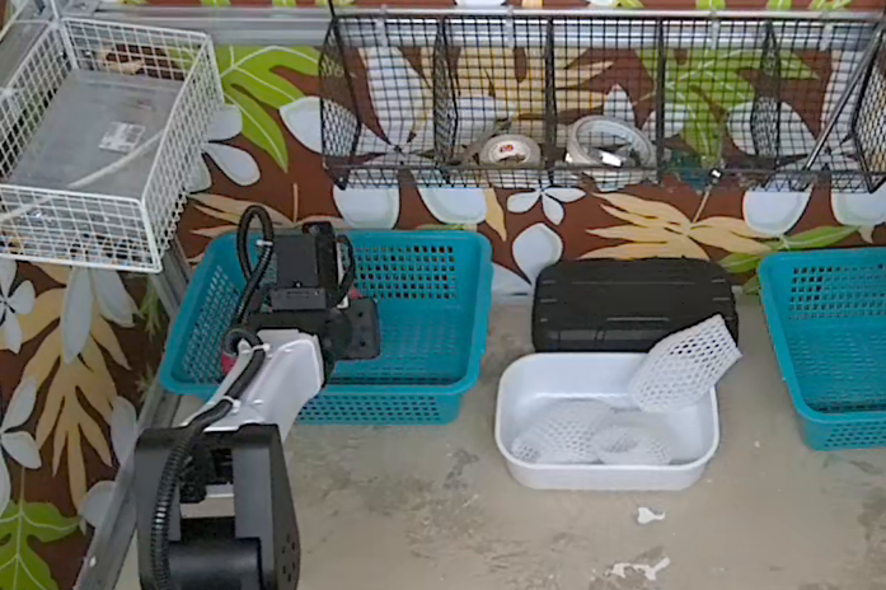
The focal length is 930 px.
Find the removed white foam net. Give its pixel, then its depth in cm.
(570, 434), 101.0 cm
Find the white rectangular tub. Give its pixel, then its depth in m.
(581, 431), 1.014 m
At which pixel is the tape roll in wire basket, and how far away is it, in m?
(507, 146), 0.981 m
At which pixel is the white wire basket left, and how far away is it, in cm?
(68, 139), 87.1 cm
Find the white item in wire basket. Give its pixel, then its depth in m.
(599, 139), 1.010 m
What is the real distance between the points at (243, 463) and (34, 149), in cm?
46.4
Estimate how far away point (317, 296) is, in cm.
86.9
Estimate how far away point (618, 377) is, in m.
1.087
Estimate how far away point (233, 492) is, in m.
0.619
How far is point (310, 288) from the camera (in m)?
0.867
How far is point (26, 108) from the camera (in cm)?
86.7
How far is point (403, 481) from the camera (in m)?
1.058
